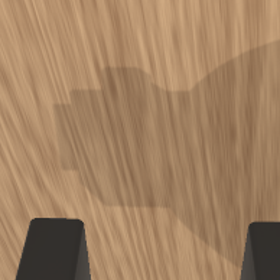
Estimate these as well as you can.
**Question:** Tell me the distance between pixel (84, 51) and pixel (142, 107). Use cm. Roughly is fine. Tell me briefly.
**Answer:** The estimated distance from pixel (142, 107) to pixel (84, 51) is 3 centimeters.

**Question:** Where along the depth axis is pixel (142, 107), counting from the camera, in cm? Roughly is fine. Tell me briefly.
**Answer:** Pixel (142, 107) has a depth from the camera of 18 centimeters.

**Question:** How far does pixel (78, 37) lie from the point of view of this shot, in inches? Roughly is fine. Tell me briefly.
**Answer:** The range from the camera to pixel (78, 37) is 6 inches.

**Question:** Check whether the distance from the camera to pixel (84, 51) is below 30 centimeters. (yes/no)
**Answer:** Yes

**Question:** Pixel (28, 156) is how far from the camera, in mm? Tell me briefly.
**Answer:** The depth of pixel (28, 156) is 194 millimeters.

